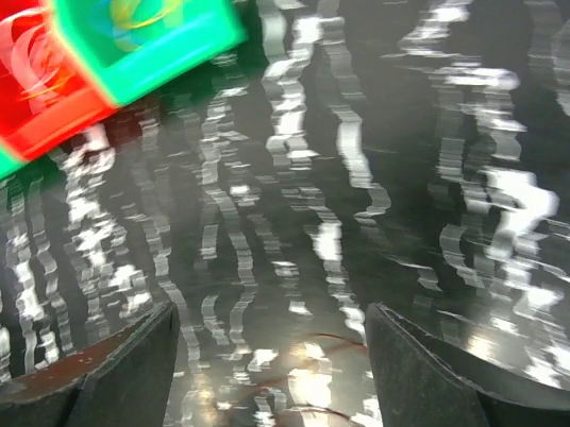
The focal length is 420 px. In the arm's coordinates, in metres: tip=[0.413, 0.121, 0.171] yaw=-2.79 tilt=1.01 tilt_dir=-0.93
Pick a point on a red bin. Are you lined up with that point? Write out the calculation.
Red bin: pixel (18, 84)
Where the gripper would land if it went straight down: (366, 301)
Offset right in the image ≈ -0.323 m
Offset up in the image ≈ 0.208 m
Image right, in the arm's axes = (cos(yaw), sin(yaw)) = (cos(-2.79), sin(-2.79)) = (-0.939, -0.344)
Image up, in the arm's axes = (-sin(yaw), cos(yaw)) = (0.344, -0.939)
Move = offset right × image right + offset up × image up = -0.323 × (-0.939, -0.344) + 0.208 × (0.344, -0.939) = (0.375, -0.084) m
New position = tip + move = (0.413, 0.121) + (0.375, -0.084) = (0.788, 0.037) m
Length of the move = √(0.375² + (-0.084)²) = 0.384 m
Lined up (within 0.02 m)? 0.384 ≥ 0.02, so no
